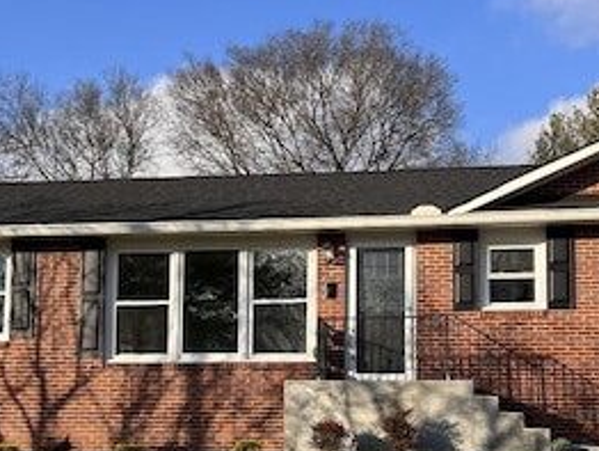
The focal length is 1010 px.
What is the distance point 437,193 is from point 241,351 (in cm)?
350

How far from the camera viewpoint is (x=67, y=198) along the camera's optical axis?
15.6 m

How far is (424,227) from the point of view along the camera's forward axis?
43.0 feet

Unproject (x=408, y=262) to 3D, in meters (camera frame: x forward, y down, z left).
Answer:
(13.27, 0.49, -1.43)

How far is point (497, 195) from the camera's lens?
1265 centimetres

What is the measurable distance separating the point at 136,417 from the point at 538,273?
18.5 ft

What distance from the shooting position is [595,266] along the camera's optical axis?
12.6 metres

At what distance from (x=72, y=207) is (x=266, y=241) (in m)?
3.09

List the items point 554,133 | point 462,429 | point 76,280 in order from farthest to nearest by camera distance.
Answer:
1. point 554,133
2. point 76,280
3. point 462,429

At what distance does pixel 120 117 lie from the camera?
3949 cm

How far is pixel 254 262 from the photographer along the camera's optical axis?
13750 millimetres

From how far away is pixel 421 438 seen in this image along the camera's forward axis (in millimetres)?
11795

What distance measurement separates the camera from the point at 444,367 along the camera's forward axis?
12.8m

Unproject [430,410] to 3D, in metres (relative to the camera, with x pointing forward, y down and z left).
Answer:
(11.86, 2.21, -1.57)

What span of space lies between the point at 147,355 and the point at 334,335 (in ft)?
8.46

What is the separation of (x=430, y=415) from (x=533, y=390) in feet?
5.01

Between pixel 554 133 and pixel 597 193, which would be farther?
pixel 554 133

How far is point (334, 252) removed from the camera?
1341 centimetres

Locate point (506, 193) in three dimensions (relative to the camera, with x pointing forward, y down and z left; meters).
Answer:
(12.65, -0.39, -2.59)

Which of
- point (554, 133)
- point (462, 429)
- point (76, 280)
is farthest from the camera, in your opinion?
point (554, 133)

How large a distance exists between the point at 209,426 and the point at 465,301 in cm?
376

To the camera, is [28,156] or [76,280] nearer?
[76,280]
